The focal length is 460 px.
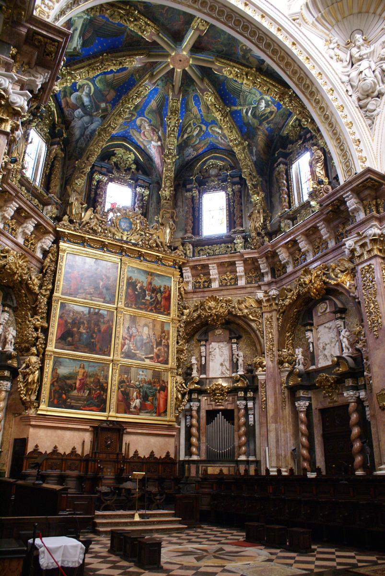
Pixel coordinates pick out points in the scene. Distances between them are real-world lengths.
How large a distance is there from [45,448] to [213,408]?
6633mm

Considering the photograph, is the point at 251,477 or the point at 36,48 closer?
the point at 36,48

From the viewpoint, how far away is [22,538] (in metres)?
6.54

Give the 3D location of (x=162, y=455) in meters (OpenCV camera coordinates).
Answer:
(-1.08, 6.06, 16.72)

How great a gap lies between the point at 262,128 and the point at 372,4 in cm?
606

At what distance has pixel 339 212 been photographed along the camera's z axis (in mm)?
15398

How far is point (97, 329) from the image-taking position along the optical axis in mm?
16938

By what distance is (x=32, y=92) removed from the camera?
415 inches

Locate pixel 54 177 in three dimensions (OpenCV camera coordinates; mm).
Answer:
(-5427, -4359, 18172)

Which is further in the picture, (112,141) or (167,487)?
(112,141)

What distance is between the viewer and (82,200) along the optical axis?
62.1 feet

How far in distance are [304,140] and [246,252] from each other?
520 centimetres

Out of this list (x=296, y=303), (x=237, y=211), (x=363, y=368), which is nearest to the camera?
(x=363, y=368)

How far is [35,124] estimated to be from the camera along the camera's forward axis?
17.3 m

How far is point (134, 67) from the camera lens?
61.9 feet

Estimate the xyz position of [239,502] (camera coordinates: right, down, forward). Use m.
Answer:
(1.44, 6.48, 13.94)

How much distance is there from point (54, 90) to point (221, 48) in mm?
7117

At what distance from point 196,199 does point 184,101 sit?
431 centimetres

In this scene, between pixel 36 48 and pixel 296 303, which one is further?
pixel 296 303

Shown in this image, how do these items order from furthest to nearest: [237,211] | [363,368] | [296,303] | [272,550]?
[237,211], [296,303], [363,368], [272,550]

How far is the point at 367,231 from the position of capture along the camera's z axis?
45.6 ft

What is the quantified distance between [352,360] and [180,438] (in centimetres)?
774

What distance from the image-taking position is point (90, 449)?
15.5m
